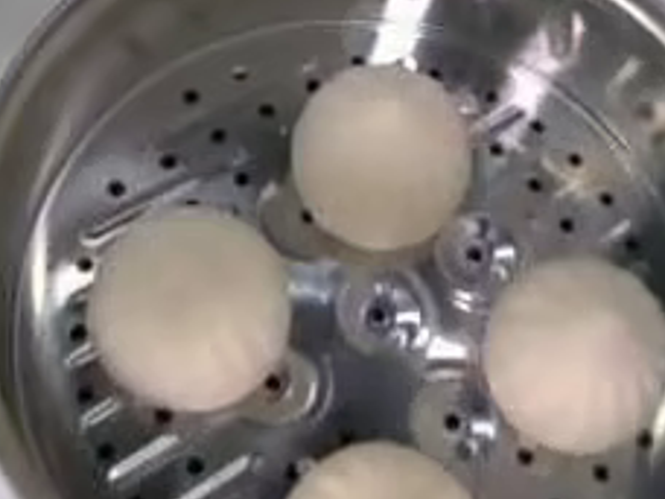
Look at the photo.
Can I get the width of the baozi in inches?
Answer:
2.9
